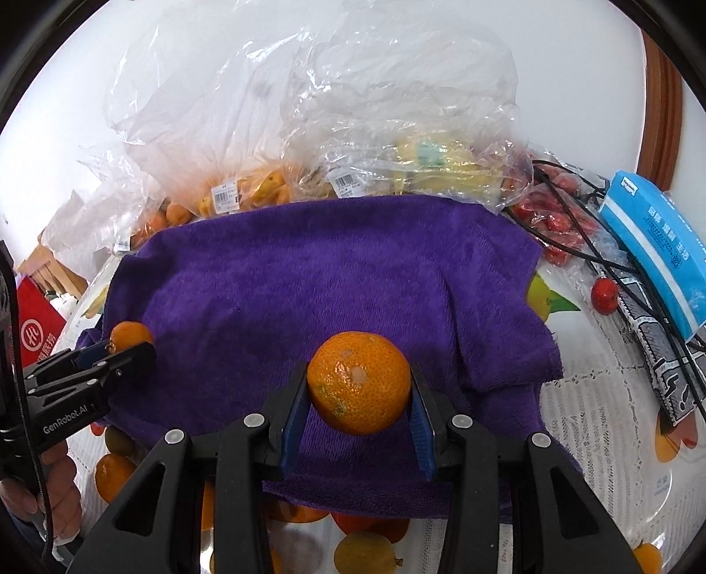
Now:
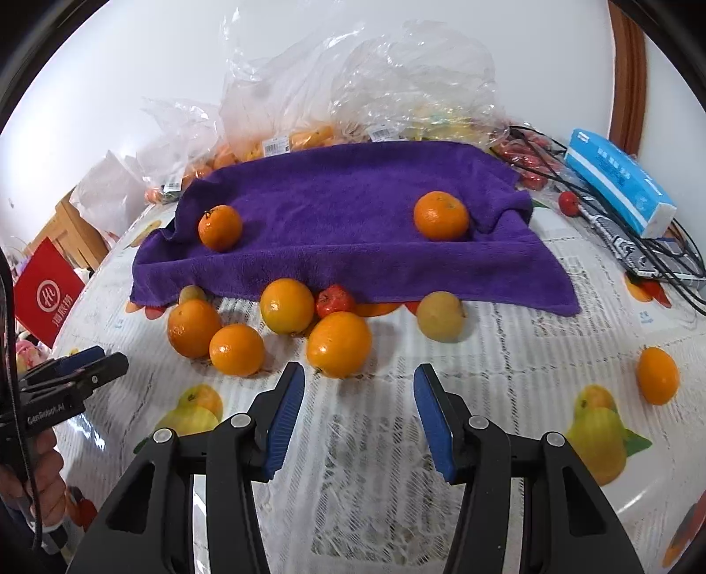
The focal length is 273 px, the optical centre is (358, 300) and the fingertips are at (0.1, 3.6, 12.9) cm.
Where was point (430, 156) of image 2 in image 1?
[414, 219]
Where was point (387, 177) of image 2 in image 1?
[349, 257]
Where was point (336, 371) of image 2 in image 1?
out of view
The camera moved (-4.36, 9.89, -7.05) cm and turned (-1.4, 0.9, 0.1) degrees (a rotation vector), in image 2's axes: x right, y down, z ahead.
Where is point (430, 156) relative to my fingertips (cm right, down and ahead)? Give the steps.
Match in image 1: (414, 219)
Lens distortion: too large to triangulate
Depth by eye ~ 27.8 cm
Right of the camera ~ 8.5 cm
Down from the camera ~ -16.8 cm
From the fingertips = (right, down, depth) - fingertips = (8.5, -16.8, 27.8) - (0.1, 3.6, 12.9) = (8.4, -20.4, 14.9) cm
Is that point where the fingertips would close? no
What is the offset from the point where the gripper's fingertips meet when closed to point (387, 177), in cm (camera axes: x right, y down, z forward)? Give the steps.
Match in image 1: (349, 257)
Lens distortion: too large to triangulate
Depth by eye ~ 28.4 cm
Right of the camera ~ 3.3 cm
Down from the camera ~ -13.9 cm
From the fingertips = (right, down, depth) - fingertips = (3.3, -13.9, 28.4) - (0.1, 3.6, 12.9) = (3.2, -17.5, 15.5) cm
Is that point where the fingertips would close? no
